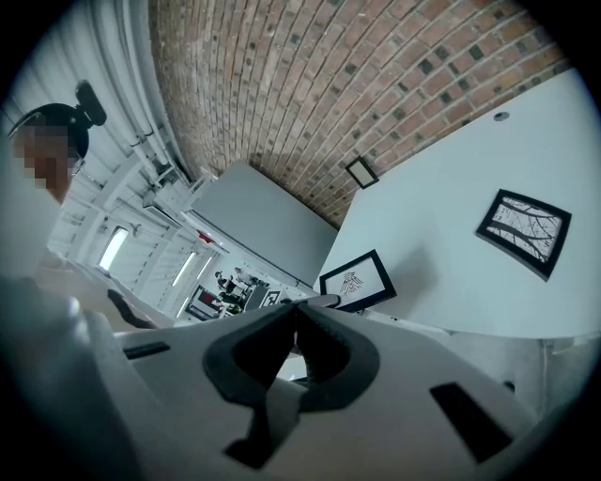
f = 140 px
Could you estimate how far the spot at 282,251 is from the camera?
36.1 inches
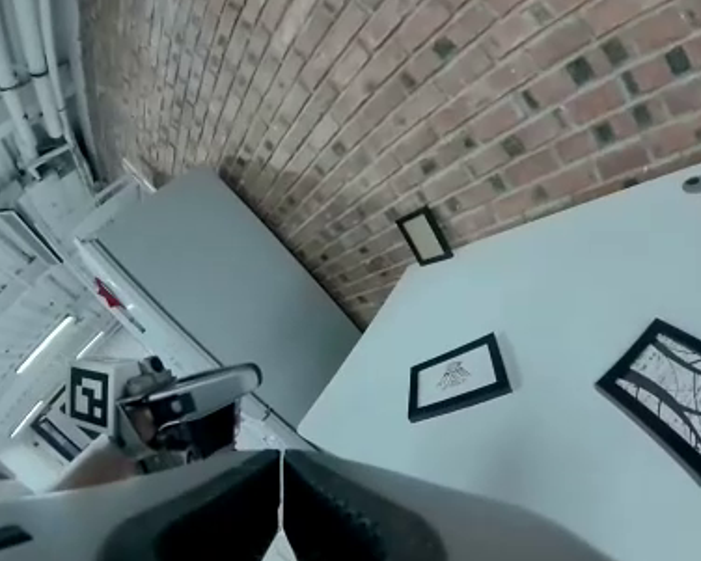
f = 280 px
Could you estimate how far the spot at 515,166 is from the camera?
23.1 inches
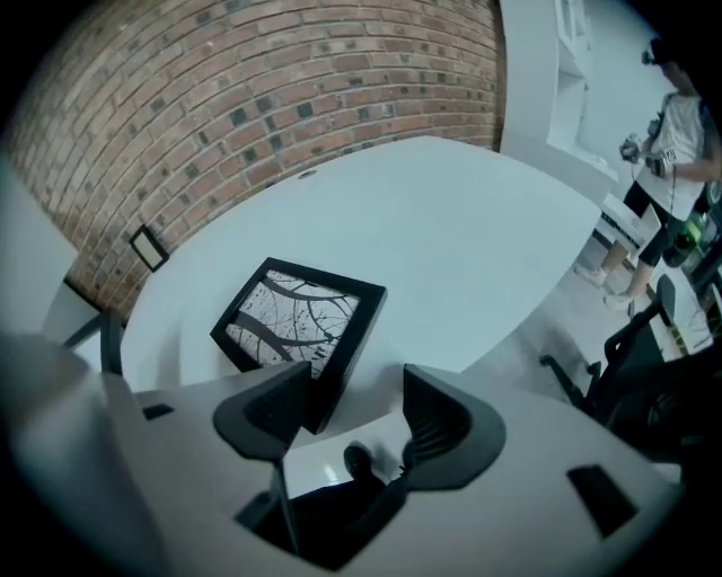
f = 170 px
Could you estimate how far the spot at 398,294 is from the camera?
5.9 inches
